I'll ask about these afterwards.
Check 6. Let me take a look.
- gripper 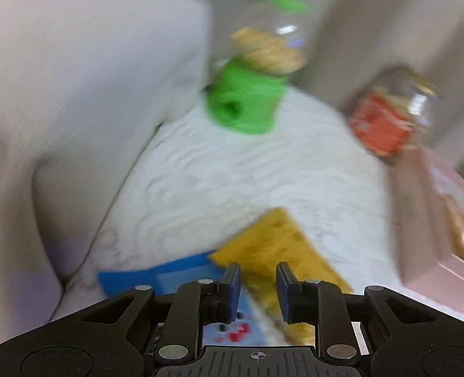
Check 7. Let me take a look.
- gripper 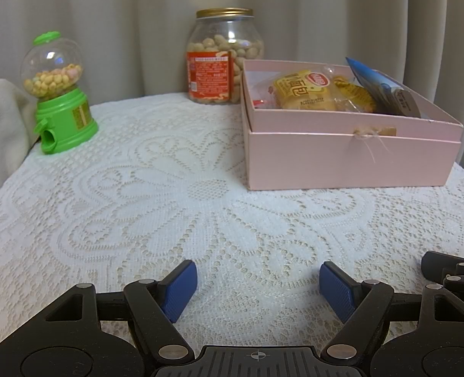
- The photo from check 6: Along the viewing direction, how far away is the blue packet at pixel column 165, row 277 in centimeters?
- 16.6 cm
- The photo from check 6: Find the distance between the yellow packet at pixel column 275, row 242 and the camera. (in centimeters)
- 19.8 cm
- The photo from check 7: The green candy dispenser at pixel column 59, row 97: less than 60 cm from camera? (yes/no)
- yes
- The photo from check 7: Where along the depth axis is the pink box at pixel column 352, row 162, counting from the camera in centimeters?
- 21.1 cm
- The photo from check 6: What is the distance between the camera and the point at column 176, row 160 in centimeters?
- 23.8 cm
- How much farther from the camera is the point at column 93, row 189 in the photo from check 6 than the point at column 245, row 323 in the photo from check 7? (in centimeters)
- 2.6 cm
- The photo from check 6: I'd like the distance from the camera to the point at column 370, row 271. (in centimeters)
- 23.1 cm
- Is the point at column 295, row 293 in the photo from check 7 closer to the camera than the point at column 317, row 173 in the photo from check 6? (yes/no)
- yes
